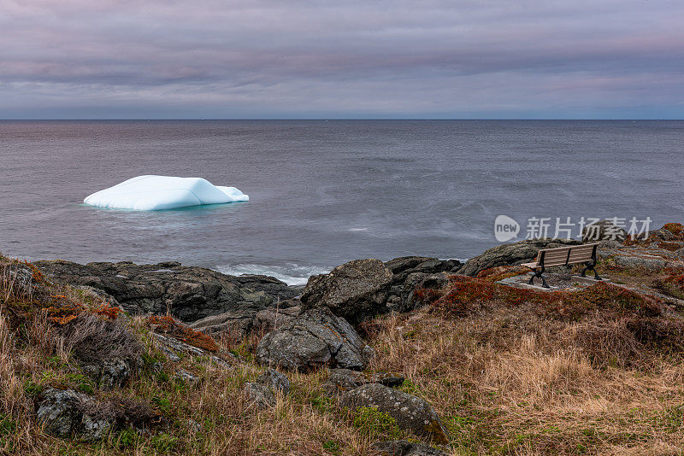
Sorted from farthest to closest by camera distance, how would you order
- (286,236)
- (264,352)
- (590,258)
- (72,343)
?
1. (286,236)
2. (590,258)
3. (264,352)
4. (72,343)

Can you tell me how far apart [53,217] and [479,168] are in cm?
5779

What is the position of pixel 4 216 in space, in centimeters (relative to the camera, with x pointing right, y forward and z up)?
(-2781, 3912, 95)

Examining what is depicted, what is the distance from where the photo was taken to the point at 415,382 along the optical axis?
745 centimetres

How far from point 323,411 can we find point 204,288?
13714 mm

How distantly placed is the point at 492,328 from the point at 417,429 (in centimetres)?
426

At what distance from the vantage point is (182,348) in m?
7.14

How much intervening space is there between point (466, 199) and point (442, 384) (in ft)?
136

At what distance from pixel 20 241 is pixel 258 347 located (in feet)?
102

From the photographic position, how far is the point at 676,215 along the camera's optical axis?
39219 millimetres

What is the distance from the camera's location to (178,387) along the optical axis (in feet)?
19.1

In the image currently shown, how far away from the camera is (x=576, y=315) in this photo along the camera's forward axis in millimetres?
9609

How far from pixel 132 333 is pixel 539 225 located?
35.9 meters

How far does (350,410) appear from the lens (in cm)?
613

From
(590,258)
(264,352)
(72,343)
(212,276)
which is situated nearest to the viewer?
(72,343)

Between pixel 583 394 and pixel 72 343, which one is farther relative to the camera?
pixel 583 394

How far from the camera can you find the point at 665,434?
544 centimetres

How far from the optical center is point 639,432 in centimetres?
552

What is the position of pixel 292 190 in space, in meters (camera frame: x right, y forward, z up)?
(-5.59, 53.94, 4.32)

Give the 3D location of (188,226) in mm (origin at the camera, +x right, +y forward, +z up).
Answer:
(-11915, 36844, 100)

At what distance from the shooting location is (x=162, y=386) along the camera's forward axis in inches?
226

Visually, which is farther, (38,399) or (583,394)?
(583,394)

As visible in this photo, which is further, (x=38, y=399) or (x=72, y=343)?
(x=72, y=343)
